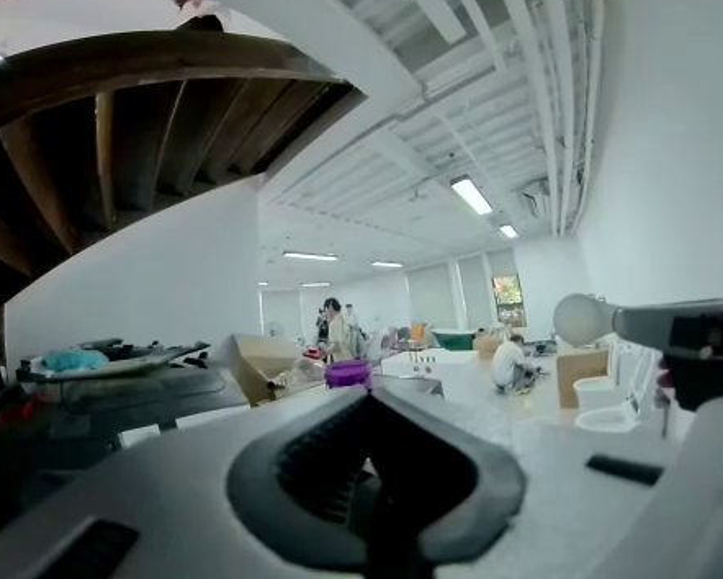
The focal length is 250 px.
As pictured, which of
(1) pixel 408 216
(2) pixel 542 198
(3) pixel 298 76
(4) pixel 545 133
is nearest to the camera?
(3) pixel 298 76

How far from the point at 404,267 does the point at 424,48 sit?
5703 millimetres

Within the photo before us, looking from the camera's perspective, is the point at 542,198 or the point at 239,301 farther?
the point at 542,198

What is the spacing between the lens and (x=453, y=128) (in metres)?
1.450

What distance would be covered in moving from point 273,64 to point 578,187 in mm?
3720

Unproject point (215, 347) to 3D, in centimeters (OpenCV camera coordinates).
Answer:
(-106.2, 43.8, 164.9)

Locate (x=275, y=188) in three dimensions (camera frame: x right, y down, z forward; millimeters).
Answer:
(-793, -911, 2077)

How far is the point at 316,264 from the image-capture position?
18.133 feet

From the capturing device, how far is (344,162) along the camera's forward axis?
218.5 centimetres

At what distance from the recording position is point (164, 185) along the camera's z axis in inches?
50.15

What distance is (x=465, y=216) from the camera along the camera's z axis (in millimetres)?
3922

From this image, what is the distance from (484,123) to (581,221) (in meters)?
3.468

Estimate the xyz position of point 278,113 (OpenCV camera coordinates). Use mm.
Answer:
(-502, -1039, 1220)

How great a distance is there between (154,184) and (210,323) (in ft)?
3.317

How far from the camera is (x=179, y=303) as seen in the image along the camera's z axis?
58.02 inches

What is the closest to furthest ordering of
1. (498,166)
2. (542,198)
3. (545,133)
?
(545,133), (498,166), (542,198)

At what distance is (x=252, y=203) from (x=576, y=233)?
597.8 centimetres

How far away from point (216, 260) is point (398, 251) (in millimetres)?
4531

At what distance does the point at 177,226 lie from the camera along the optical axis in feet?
4.831

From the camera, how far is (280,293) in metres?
6.762

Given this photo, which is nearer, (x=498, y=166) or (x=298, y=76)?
(x=298, y=76)

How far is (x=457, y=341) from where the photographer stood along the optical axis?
5739mm

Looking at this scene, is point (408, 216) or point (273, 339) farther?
point (408, 216)
